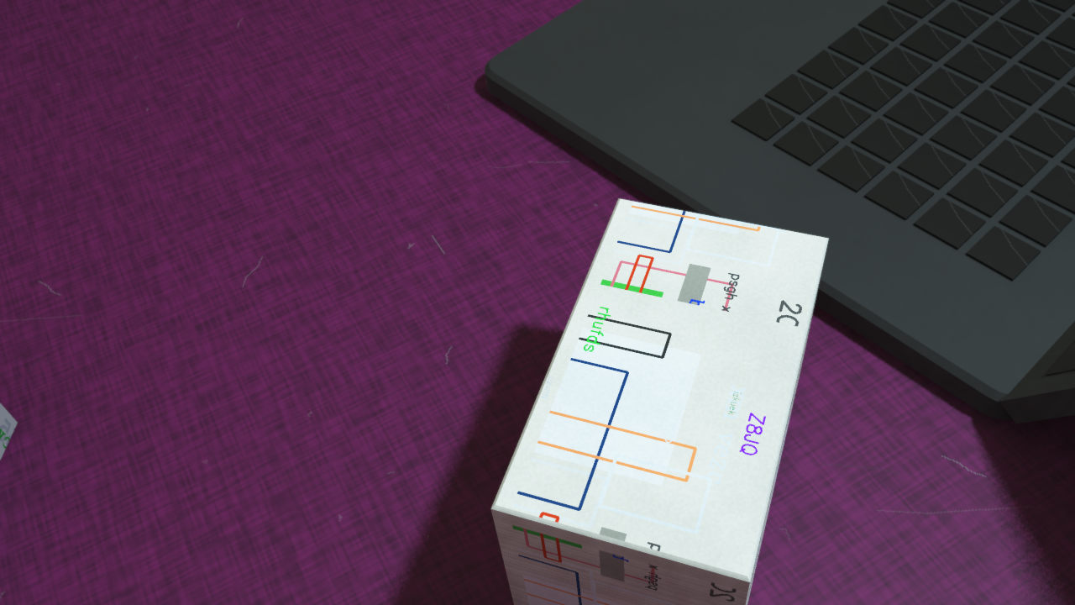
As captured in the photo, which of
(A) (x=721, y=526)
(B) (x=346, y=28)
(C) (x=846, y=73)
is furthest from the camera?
(B) (x=346, y=28)

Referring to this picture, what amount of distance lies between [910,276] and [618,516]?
0.497 feet

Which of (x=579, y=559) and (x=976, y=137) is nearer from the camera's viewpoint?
(x=579, y=559)

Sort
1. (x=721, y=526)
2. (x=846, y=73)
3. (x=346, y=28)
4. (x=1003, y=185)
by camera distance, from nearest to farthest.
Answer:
(x=721, y=526) → (x=1003, y=185) → (x=846, y=73) → (x=346, y=28)

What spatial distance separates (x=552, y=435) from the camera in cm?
22.7

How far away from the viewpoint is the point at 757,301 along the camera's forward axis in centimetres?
24.7

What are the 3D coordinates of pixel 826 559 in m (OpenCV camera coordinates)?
(0.078, 0.069, 0.271)

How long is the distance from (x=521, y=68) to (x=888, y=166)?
0.143 meters

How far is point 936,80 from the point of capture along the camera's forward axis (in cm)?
37.0

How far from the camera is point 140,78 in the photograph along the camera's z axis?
0.430 m

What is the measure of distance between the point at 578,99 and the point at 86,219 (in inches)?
7.46

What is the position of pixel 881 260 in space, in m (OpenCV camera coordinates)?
(0.109, -0.013, 0.320)

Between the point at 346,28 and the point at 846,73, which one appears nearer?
the point at 846,73

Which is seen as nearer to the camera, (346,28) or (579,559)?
(579,559)

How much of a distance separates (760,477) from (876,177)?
0.164 metres

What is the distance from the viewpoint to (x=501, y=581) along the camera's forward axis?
0.275m

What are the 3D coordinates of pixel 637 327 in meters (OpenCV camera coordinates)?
(0.024, 0.006, 0.245)

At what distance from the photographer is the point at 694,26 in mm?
403

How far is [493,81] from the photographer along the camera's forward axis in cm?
39.5

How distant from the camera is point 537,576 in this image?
0.782 ft

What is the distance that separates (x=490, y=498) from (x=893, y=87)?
0.212 meters

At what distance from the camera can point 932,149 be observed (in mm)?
348

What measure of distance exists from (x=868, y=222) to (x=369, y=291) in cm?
16.8
